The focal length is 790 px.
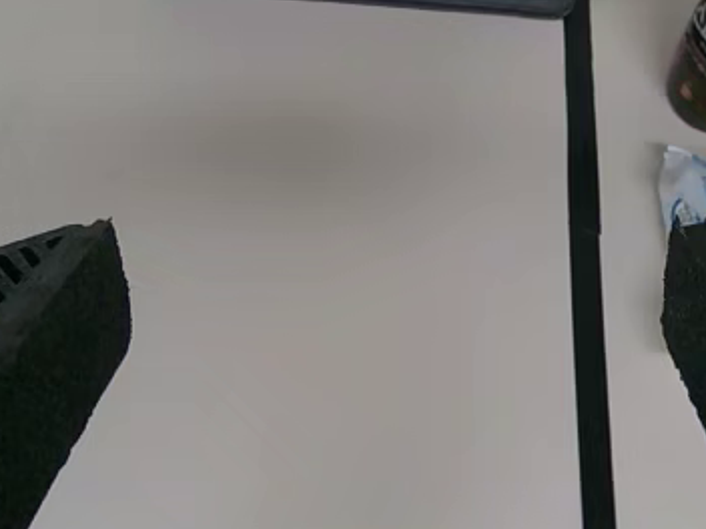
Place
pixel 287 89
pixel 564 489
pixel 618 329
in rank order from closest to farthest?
pixel 564 489 → pixel 618 329 → pixel 287 89

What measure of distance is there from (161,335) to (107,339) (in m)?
0.34

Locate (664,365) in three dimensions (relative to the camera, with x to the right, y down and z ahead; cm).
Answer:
(17.5, 5.7, 43.1)

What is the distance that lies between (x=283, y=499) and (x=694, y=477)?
0.22 meters

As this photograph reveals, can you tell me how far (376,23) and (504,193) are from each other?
14.6 cm

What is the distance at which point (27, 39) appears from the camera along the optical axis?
51.6 centimetres

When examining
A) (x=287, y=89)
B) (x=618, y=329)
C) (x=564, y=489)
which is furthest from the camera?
(x=287, y=89)

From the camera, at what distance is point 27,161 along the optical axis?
0.49 meters

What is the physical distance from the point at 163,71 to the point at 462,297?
0.24m

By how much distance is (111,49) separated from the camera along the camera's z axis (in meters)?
0.51

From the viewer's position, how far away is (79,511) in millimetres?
420

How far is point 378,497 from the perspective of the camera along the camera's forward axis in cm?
41.5

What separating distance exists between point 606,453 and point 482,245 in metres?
0.13

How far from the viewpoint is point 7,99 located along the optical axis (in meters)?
0.50

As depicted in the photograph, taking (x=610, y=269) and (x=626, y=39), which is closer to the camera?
(x=610, y=269)

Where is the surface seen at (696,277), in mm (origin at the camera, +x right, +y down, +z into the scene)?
(44, 2, 97)

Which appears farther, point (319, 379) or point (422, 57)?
point (422, 57)

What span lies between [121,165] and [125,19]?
4.18 inches

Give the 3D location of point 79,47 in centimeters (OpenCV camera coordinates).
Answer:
(-17.2, -13.9, 51.2)

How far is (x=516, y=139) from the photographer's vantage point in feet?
1.58

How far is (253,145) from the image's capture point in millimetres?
484

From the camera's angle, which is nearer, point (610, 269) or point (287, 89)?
point (610, 269)

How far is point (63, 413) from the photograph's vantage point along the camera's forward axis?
10.2cm
